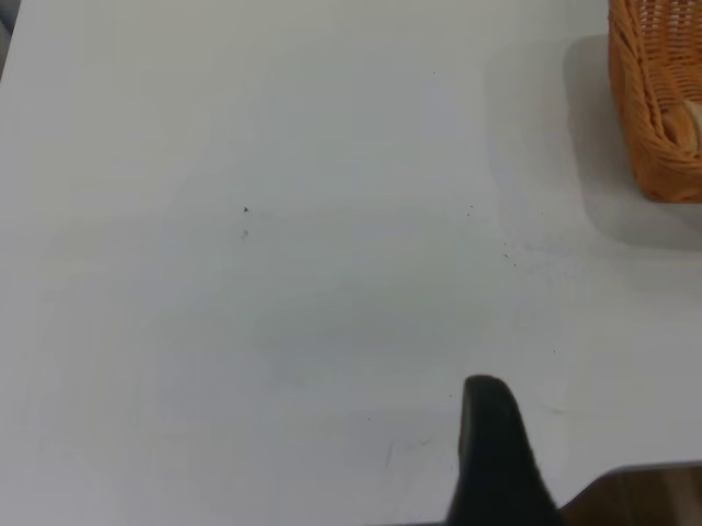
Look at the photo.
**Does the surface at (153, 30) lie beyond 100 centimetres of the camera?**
No.

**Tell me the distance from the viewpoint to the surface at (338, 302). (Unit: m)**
Roughly 0.472 metres from the viewpoint.

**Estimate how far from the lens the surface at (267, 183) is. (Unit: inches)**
Looks like 20.5 inches.

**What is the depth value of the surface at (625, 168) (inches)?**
Roughly 20.3 inches.

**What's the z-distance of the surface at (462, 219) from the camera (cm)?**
The camera is 50.0 centimetres from the surface at (462, 219).

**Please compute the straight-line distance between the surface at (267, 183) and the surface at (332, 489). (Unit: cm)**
Around 23.6 centimetres, point to point.

